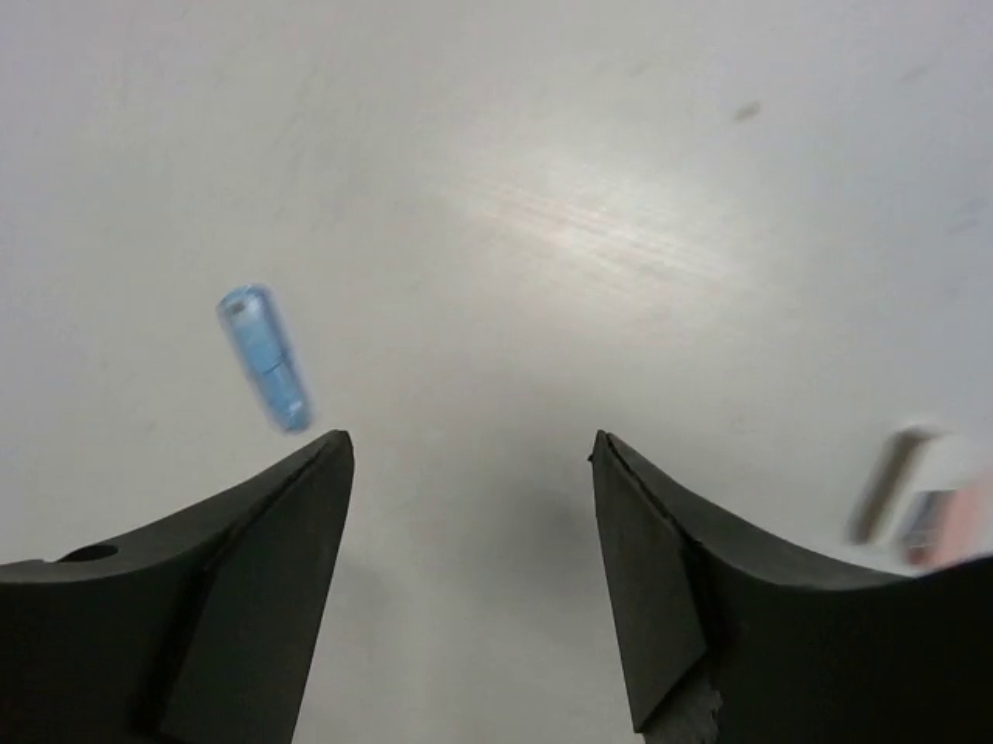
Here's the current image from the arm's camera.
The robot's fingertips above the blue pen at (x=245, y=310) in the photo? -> no
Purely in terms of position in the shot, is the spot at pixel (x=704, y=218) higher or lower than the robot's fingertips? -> higher
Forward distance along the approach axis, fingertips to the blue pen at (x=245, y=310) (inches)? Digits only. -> 6.3
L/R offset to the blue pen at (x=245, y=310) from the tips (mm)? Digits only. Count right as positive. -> -134
